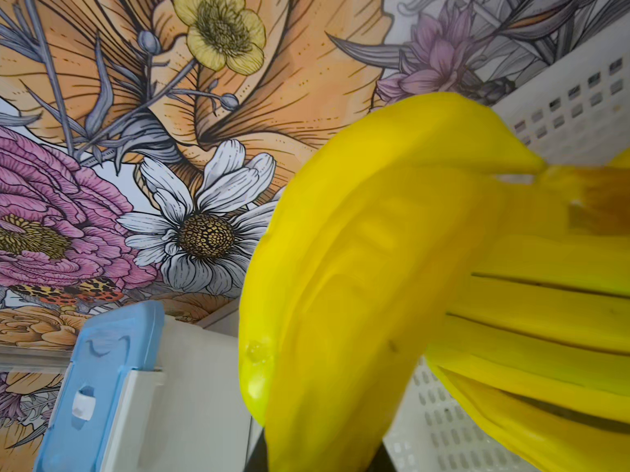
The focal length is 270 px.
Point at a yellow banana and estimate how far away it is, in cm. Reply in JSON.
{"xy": [510, 362], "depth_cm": 17.0}
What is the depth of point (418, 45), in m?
0.232
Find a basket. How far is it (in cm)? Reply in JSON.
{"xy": [627, 90], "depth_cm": 18.6}
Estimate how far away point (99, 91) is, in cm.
23.1
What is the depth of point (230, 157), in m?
0.301
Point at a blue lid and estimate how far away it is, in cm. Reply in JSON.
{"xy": [116, 347], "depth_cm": 35.2}
